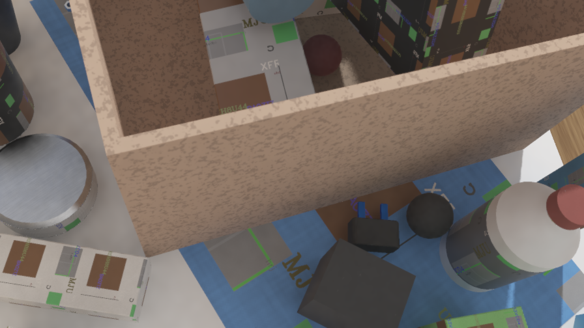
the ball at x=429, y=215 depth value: 19 inches
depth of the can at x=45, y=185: 17 inches
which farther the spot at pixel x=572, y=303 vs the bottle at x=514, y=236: the spot at pixel x=572, y=303
